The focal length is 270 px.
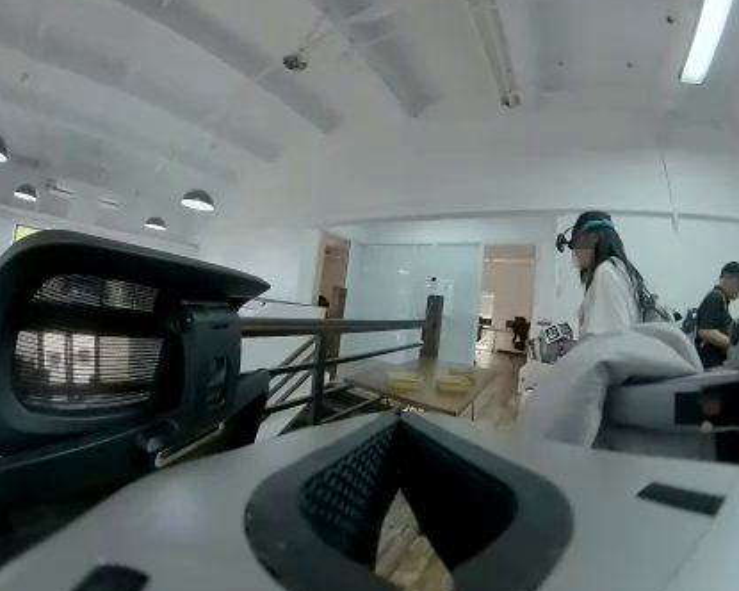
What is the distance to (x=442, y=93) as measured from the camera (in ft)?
9.012

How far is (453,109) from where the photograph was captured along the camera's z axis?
2.799m

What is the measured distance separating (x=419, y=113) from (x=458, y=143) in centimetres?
80.8

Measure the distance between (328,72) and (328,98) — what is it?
20.71 inches

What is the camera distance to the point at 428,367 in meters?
2.043

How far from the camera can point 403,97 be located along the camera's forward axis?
2.788 m

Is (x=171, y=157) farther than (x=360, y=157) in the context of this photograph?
Yes

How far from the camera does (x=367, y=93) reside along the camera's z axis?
3.018m

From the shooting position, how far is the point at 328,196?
12.463 ft

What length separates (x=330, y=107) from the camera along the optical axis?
134.64 inches

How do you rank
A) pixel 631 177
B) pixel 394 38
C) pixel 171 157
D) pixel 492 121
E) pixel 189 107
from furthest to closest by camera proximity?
1. pixel 171 157
2. pixel 189 107
3. pixel 492 121
4. pixel 394 38
5. pixel 631 177

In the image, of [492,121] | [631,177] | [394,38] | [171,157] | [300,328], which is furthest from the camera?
[171,157]

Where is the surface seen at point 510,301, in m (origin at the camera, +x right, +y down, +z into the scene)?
(2.477, 0.135, 4.384)

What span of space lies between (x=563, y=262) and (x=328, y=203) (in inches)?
127.05

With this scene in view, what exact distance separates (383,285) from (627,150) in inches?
172.75

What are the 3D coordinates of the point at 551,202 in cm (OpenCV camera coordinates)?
(174.6, -89.4, 216.7)

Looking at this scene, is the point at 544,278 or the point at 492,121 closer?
the point at 492,121

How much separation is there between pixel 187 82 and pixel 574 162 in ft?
16.241

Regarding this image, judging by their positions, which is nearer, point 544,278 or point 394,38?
point 394,38

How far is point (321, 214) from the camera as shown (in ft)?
12.633

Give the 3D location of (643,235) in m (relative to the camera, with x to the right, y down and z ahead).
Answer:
(2.627, -0.538, 1.806)

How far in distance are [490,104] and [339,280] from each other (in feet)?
13.591

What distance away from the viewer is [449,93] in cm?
272.3
